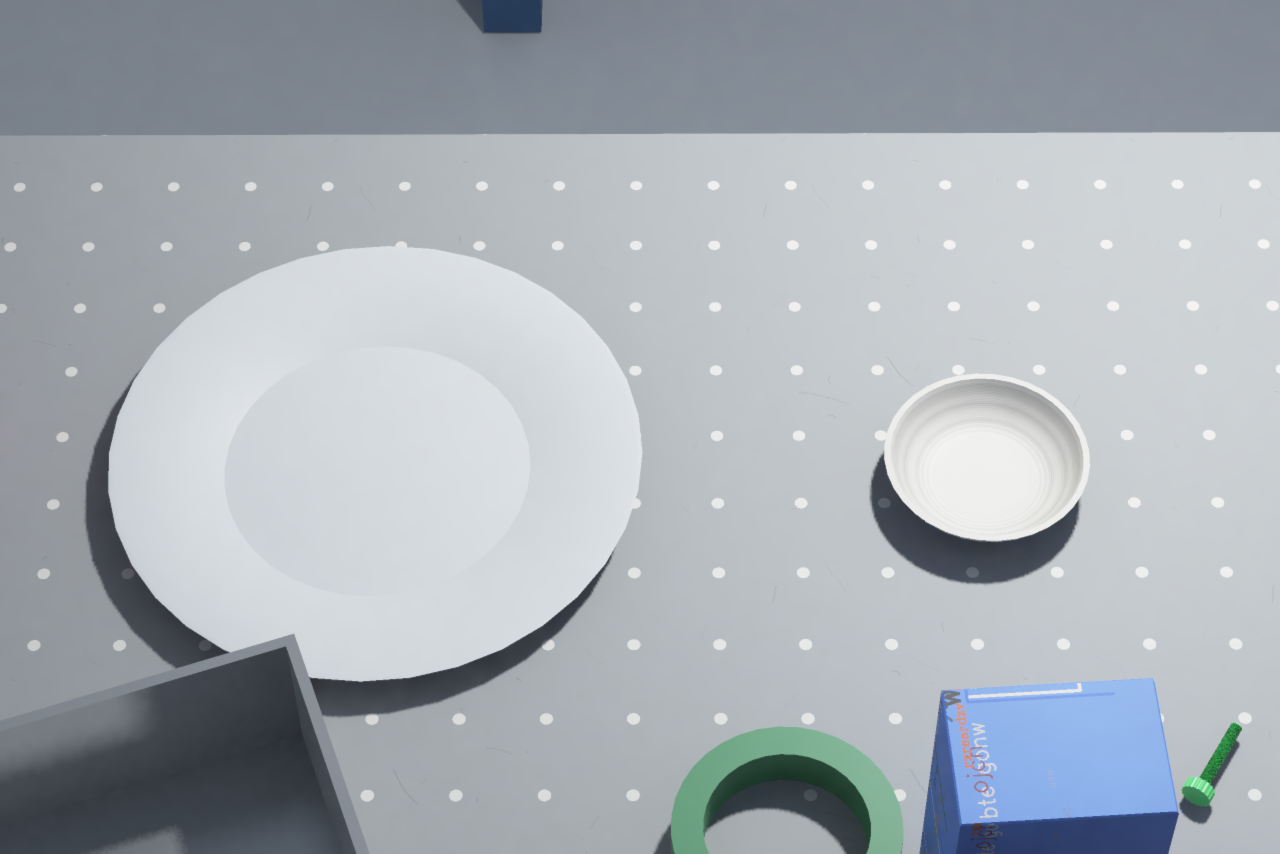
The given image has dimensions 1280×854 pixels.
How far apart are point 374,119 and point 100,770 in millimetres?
1420

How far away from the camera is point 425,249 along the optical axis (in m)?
1.64

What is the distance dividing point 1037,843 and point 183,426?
20.00 inches

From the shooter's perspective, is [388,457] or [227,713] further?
[388,457]

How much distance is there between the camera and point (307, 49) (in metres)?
2.85

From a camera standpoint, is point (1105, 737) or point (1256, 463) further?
point (1256, 463)

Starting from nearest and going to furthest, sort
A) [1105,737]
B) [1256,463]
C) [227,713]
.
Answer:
[1105,737]
[227,713]
[1256,463]

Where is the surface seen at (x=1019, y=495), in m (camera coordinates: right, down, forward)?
(0.187, 0.034, 1.558)

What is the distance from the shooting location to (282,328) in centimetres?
161.5

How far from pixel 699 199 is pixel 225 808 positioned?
431 mm

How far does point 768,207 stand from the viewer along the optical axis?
1674mm

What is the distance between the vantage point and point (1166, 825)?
4.266 feet

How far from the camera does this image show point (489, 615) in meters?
1.51

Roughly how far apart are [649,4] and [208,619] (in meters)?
1.47

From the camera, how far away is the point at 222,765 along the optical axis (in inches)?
57.99

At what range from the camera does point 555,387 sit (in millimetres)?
1591

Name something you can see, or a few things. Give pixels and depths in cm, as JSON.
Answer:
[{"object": "plate", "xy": [375, 461], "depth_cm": 157.3}, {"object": "bolt", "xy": [1202, 785], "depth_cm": 145.0}]

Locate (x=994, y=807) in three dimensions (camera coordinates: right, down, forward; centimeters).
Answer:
(14.5, 15.6, 129.4)
